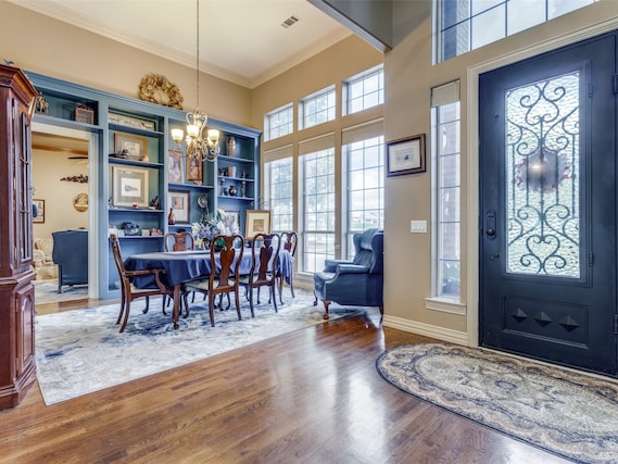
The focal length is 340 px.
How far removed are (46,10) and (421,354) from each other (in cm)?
631

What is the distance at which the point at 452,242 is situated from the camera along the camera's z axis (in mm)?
3274

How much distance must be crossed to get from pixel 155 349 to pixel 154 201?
329 cm

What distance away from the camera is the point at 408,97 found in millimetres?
3473

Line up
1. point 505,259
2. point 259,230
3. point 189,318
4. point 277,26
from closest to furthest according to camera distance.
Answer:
point 505,259, point 189,318, point 277,26, point 259,230

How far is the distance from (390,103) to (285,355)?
9.10ft

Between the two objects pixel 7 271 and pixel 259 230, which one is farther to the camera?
pixel 259 230

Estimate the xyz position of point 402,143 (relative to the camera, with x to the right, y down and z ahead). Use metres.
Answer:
(0.97, -0.92, 3.52)

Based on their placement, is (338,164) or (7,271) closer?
(7,271)

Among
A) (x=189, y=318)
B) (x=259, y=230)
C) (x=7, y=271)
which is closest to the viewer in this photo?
(x=7, y=271)

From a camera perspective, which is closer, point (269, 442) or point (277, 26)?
point (269, 442)

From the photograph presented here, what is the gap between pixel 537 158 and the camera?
2683 millimetres

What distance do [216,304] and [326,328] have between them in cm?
176

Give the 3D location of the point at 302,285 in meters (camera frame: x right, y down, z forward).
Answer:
(-0.12, 0.94, 5.96)

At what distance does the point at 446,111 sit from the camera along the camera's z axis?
10.7ft

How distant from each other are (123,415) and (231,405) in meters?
0.60

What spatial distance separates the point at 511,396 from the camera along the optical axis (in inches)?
83.8

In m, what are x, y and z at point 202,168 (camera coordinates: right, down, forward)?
(-1.98, -1.17, 6.24)

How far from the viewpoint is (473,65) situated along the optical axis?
119 inches

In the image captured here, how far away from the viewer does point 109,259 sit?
5035 millimetres

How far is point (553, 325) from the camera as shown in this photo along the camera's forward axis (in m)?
2.60

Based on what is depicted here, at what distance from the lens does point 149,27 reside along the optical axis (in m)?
5.09

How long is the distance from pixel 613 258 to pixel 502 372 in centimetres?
109
